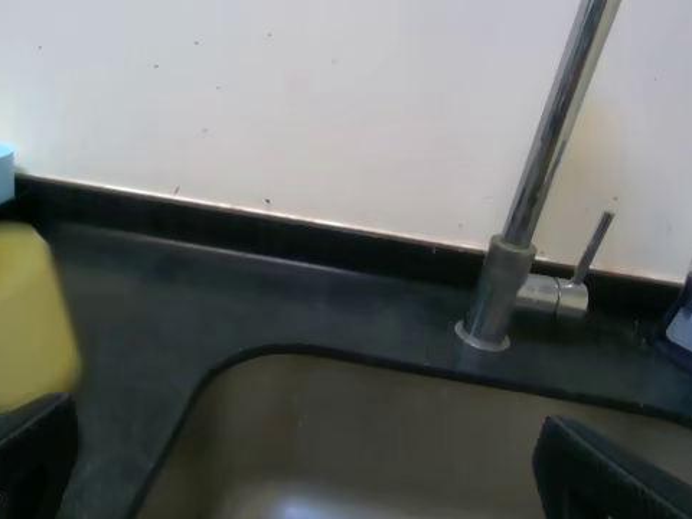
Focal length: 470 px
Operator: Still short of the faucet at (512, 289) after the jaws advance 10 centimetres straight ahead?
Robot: Yes.
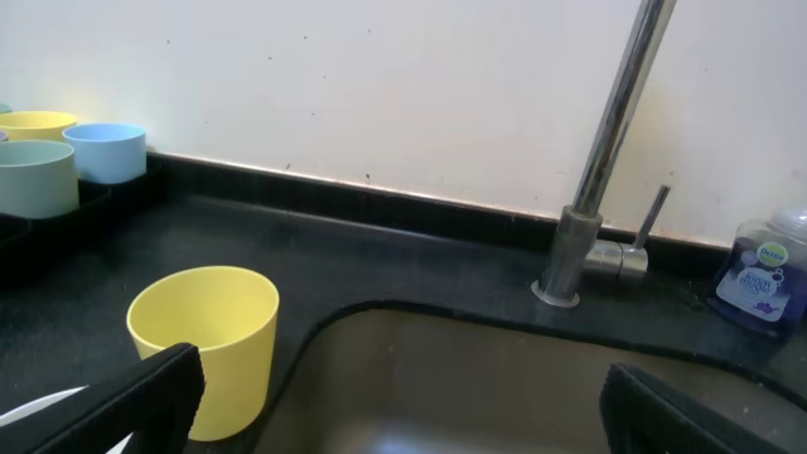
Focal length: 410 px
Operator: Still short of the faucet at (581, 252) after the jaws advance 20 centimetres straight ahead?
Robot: Yes.
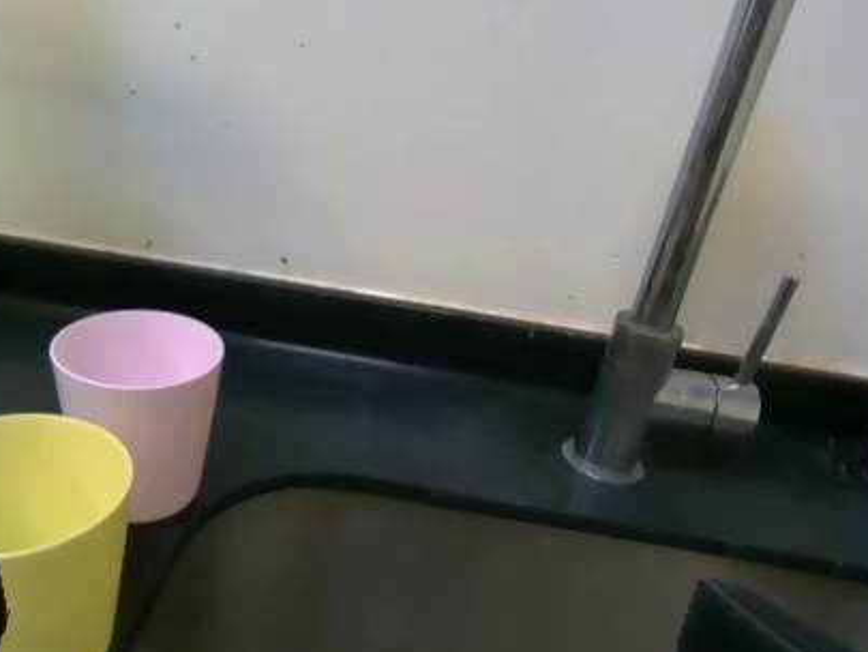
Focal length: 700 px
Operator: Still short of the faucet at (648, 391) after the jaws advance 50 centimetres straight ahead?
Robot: No.
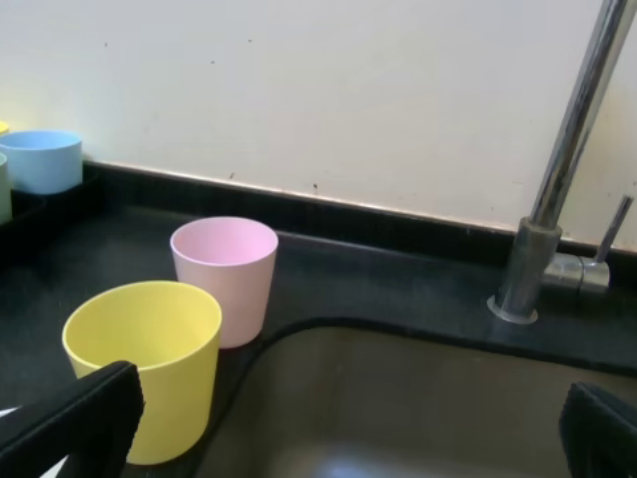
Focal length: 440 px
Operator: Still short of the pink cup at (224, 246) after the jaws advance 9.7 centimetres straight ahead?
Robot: Yes.
